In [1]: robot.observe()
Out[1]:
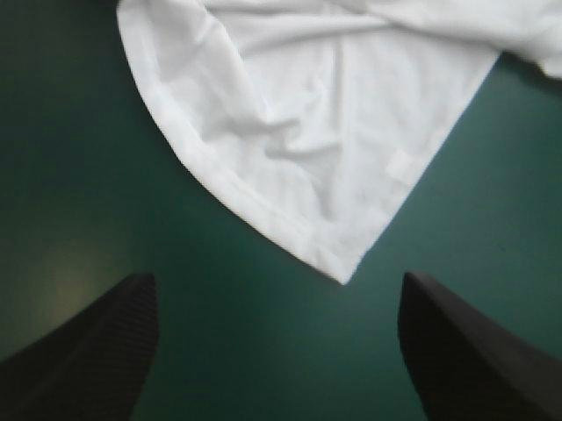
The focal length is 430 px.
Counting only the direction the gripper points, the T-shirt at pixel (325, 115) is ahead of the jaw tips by 200 mm.
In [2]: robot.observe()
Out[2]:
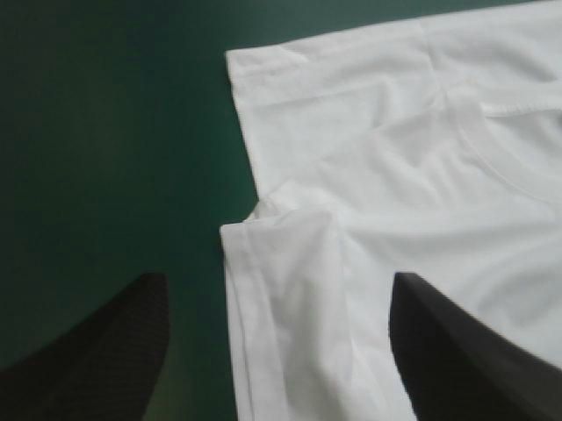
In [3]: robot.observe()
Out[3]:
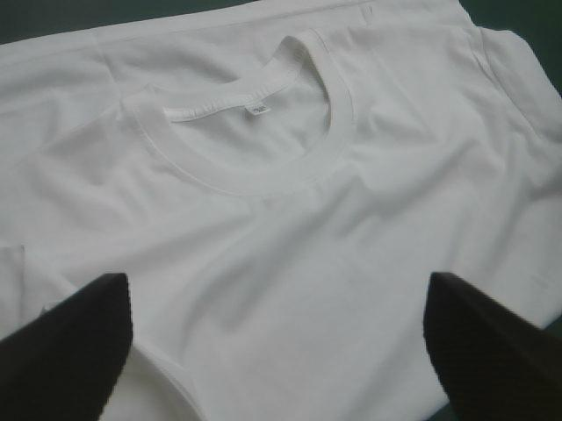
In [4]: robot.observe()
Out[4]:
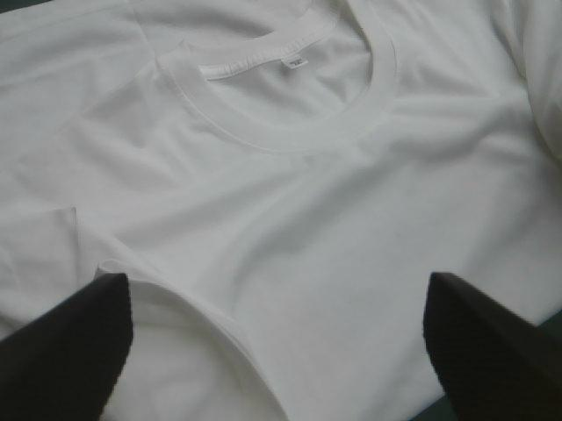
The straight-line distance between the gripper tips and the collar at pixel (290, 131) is 212 mm.
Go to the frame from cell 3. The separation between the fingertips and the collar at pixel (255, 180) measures 210 mm.
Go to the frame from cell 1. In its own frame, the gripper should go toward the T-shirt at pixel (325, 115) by 34 mm to the right and 13 mm up.
